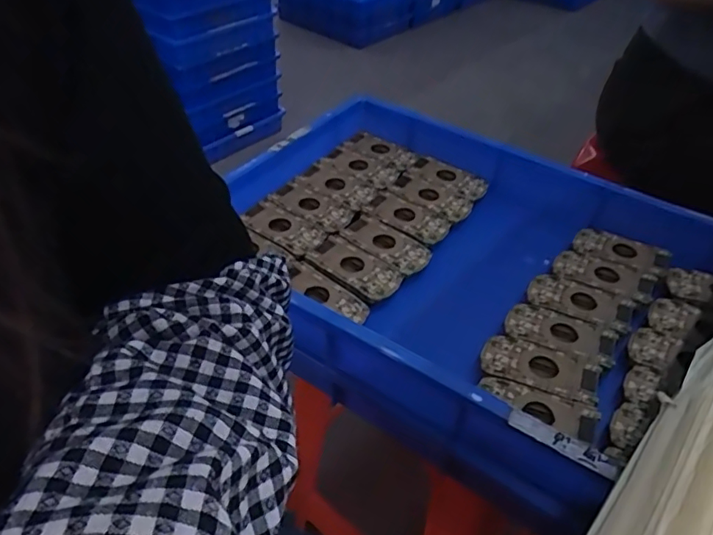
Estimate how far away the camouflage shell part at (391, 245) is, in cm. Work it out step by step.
Endpoints: (352, 222), (424, 267)
True size ≈ 9.1 cm
Size in pixels = √((424 − 352)² + (267 − 222)²) = 85 px
Focal length ≈ 570 px
Distance = focal length × true size / size in pixels = 570 × 9.1 / 85 = 61.0 cm
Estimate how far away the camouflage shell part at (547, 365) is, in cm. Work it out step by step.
Endpoints: (482, 350), (598, 385)
True size ≈ 10.4 cm
Size in pixels = √((598 − 482)² + (385 − 350)²) = 121 px
Distance = focal length × true size / size in pixels = 570 × 10.4 / 121 = 49.0 cm
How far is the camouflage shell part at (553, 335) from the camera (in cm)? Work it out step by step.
Endpoints: (506, 315), (614, 350)
True size ≈ 10.4 cm
Size in pixels = √((614 − 506)² + (350 − 315)²) = 114 px
Distance = focal length × true size / size in pixels = 570 × 10.4 / 114 = 52.0 cm
